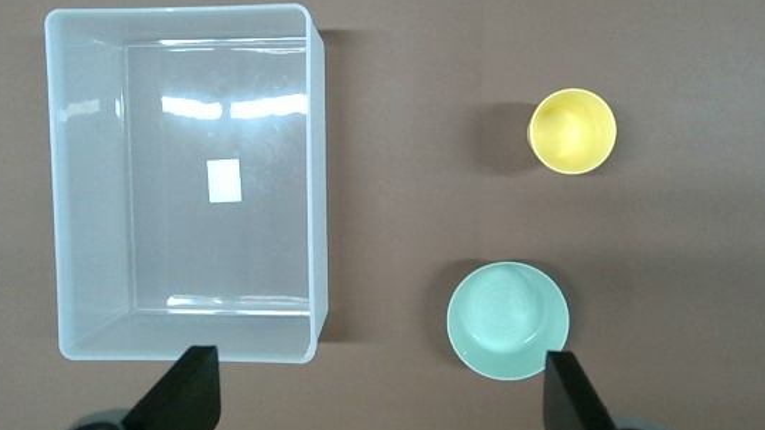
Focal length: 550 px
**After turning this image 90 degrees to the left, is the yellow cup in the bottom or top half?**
Top

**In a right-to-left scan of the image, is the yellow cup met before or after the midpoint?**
Before

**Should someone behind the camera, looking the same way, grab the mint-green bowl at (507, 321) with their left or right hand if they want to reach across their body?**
Left

